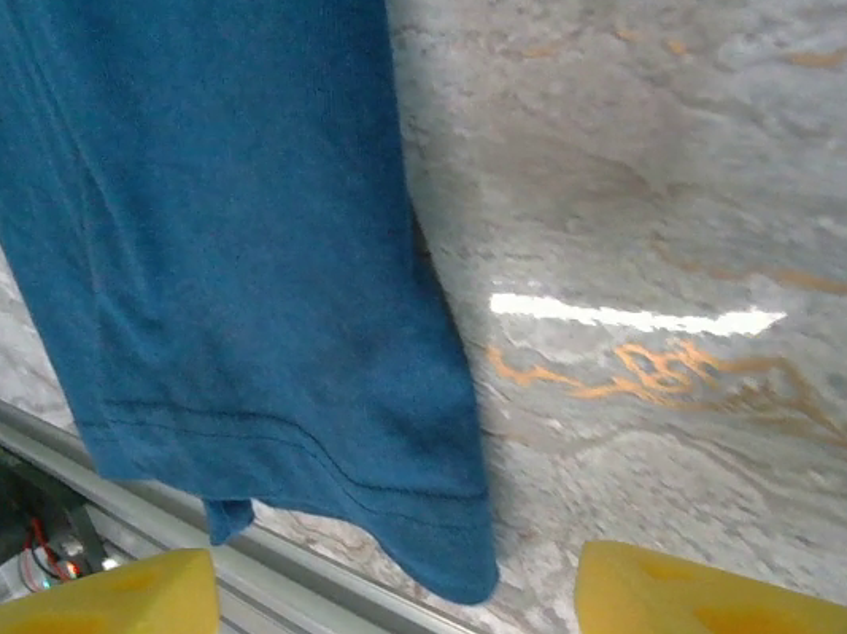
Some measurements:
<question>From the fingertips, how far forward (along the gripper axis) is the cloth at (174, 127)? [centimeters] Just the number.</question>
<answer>7.7</answer>
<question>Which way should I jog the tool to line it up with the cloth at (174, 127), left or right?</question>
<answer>left</answer>
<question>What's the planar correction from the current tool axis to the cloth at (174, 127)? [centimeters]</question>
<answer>4.9 to the left, 5.6 up</answer>
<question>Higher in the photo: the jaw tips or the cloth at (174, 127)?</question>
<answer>the cloth at (174, 127)</answer>
